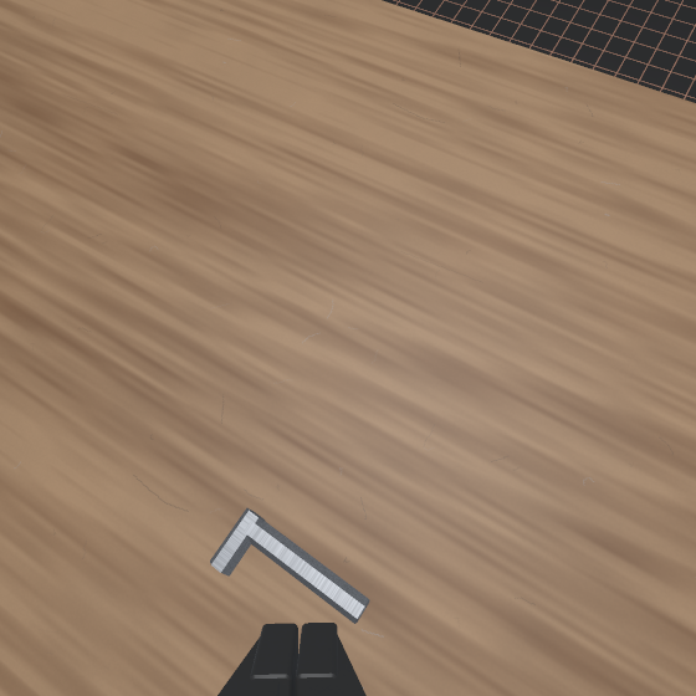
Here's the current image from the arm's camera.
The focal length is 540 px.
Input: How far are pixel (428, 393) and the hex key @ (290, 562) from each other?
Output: 6.9 cm
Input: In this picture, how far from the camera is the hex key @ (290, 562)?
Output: 16.3 cm
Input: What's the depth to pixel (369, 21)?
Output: 24.7 cm
